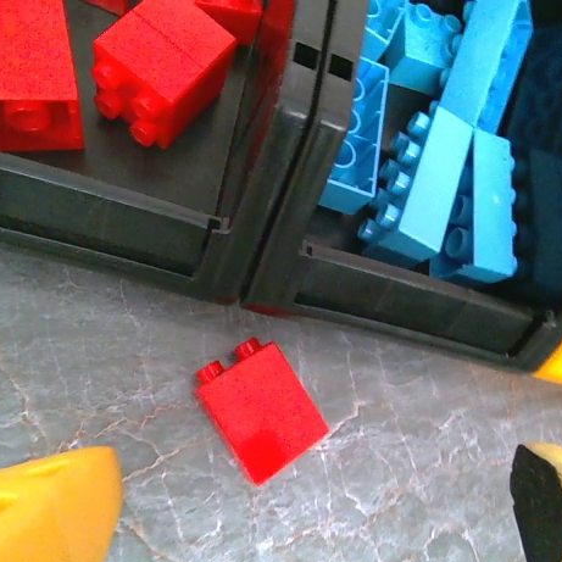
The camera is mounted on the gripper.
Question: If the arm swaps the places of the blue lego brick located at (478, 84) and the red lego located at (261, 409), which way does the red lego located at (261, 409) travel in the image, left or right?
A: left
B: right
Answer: B

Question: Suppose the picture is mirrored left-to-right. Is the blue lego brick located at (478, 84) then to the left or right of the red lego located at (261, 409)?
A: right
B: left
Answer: B

